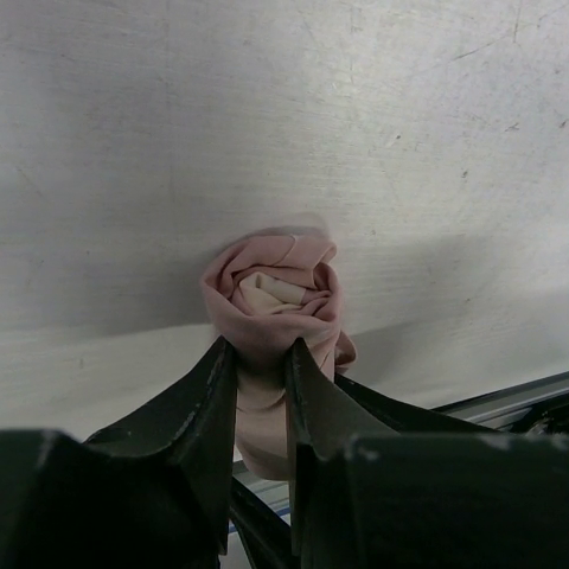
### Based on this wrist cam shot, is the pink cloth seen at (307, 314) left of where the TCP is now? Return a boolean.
false

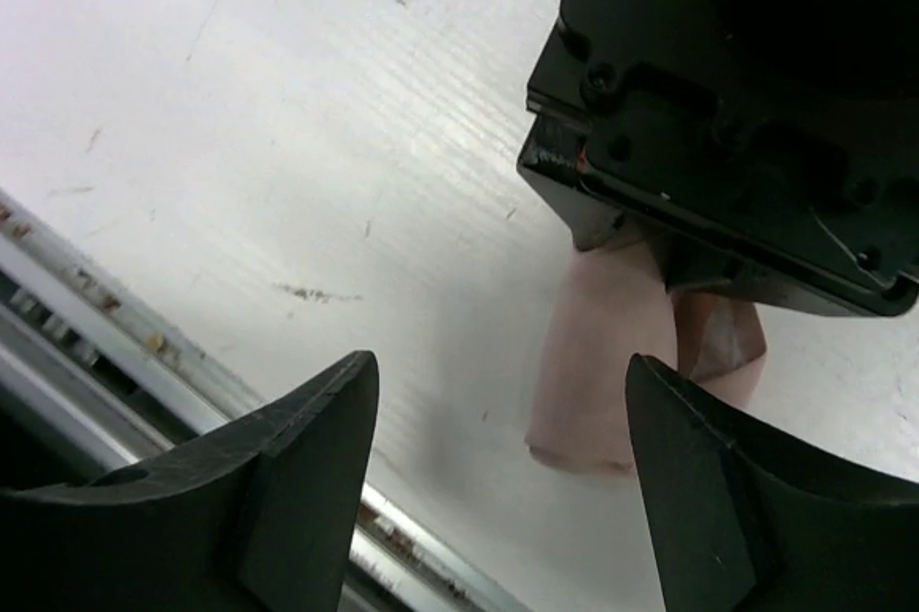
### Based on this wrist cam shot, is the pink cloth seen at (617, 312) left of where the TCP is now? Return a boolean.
false

